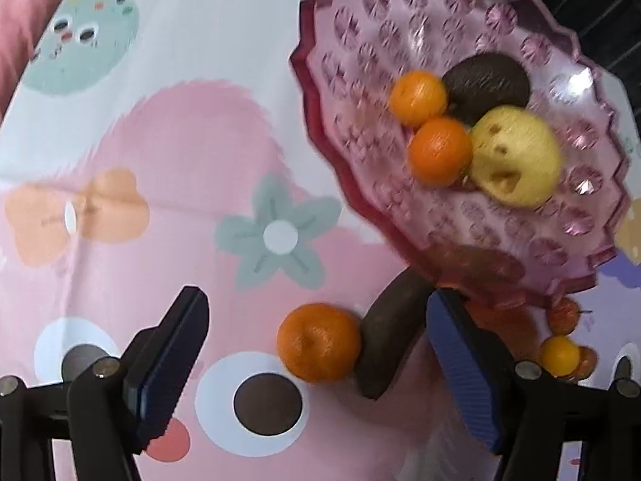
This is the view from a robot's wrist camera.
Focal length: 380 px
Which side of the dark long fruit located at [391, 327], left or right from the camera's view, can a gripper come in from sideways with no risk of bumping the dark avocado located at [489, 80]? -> left
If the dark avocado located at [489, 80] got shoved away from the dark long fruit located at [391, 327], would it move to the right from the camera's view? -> yes
